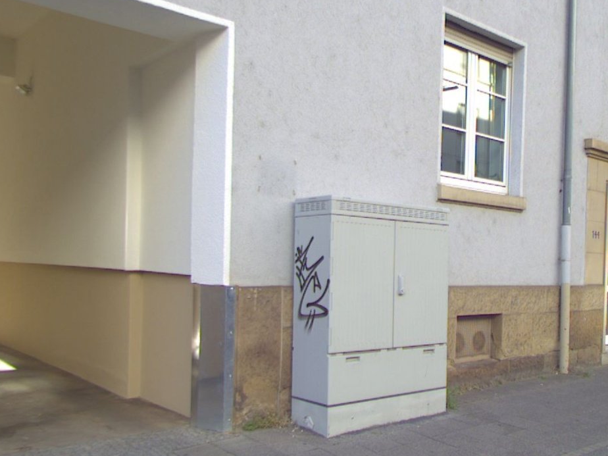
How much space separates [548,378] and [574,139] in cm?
294

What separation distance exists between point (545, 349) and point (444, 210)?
2.47 meters

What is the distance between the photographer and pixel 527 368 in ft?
24.6

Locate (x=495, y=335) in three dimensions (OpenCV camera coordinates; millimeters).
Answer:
(2233, 1202, 7344)

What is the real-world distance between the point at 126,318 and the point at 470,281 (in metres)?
3.55

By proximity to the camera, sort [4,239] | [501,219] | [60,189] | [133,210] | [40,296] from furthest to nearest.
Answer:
[4,239] → [40,296] → [60,189] → [501,219] → [133,210]

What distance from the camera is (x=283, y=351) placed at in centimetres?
545

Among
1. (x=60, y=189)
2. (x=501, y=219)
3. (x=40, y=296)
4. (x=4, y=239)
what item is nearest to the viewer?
(x=501, y=219)

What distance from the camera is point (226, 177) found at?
5243 mm

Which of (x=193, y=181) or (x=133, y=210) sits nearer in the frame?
(x=193, y=181)

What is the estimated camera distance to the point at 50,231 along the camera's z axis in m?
8.30

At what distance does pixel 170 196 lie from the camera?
19.7 feet

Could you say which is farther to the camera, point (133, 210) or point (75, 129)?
point (75, 129)

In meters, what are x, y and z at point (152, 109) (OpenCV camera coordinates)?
(-1.37, -1.04, 6.35)

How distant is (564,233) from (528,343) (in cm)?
148

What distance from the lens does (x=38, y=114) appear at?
879cm

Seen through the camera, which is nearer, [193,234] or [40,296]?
[193,234]

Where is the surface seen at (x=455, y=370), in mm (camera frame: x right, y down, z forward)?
(1612, 1454, 6713)

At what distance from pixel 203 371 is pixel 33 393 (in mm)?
2257

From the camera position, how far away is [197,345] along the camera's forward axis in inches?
212

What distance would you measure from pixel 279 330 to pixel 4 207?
619 cm

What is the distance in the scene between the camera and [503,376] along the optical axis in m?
7.16

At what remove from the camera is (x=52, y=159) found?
327 inches
